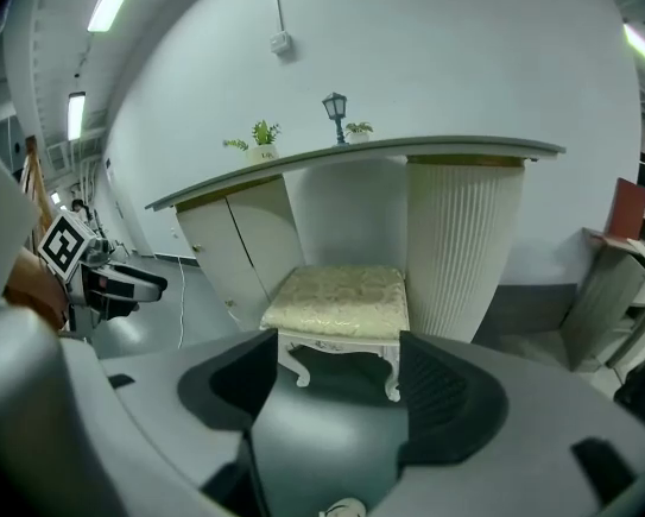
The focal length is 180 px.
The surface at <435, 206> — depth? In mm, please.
roughly 318 millimeters
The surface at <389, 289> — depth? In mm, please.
roughly 430 millimeters
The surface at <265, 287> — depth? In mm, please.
roughly 607 millimeters
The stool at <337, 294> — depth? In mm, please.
roughly 452 millimeters
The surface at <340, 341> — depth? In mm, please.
roughly 377 millimeters
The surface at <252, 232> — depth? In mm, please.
roughly 514 millimeters
